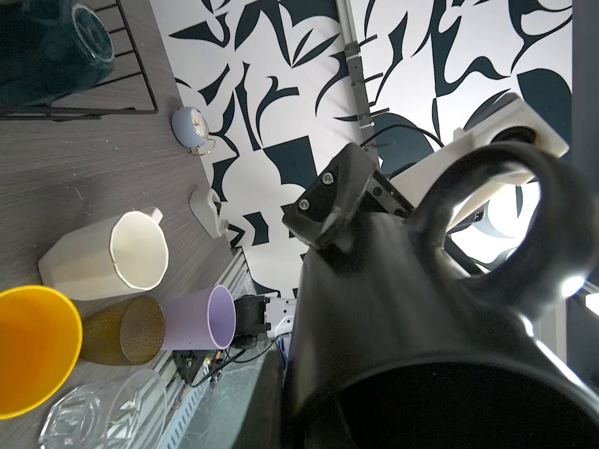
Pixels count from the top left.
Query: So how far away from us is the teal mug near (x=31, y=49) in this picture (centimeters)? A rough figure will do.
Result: 22cm
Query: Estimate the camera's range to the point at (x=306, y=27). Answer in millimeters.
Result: 652mm
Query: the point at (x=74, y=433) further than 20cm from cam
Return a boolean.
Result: true
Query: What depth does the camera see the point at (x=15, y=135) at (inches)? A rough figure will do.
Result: 11in
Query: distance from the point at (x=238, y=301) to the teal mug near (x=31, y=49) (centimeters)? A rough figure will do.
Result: 42cm
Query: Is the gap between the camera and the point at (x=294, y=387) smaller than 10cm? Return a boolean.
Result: true
